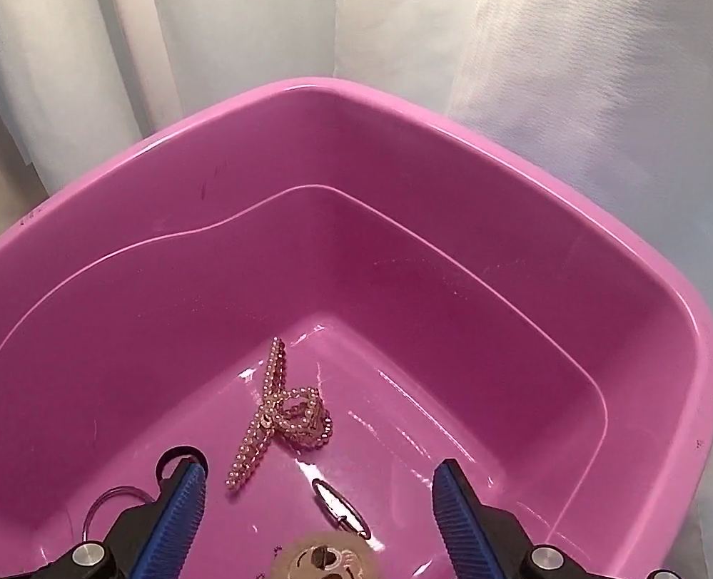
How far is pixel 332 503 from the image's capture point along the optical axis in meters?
0.257

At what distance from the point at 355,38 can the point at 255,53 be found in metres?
0.095

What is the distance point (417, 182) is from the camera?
213mm

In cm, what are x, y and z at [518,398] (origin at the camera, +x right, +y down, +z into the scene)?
(9.1, 5.8, 22.7)

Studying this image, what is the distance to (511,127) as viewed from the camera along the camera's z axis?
18.6cm

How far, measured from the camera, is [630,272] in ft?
0.476

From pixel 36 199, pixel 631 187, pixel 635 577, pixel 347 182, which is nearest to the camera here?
pixel 635 577

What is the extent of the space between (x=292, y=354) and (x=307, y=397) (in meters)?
0.062

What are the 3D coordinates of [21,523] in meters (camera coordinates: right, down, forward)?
(-0.232, 0.151, 0.204)

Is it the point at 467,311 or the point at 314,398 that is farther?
the point at 314,398

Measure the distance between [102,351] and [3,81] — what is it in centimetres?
21.3

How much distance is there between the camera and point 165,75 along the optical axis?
0.300m

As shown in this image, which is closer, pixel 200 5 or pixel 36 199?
pixel 200 5

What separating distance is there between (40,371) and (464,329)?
23.5 centimetres

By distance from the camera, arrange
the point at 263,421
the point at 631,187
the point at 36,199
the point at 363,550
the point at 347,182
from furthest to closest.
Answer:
1. the point at 36,199
2. the point at 263,421
3. the point at 347,182
4. the point at 363,550
5. the point at 631,187

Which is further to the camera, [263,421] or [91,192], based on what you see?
[263,421]

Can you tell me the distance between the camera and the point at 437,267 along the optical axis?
0.232 metres

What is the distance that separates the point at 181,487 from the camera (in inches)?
3.64

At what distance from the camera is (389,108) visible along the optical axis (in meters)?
0.201

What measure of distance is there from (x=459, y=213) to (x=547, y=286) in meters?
0.053

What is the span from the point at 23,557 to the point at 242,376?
22.0 centimetres

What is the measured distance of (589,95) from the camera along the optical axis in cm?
14.3

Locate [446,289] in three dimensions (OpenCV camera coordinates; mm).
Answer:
(49, -1, 236)
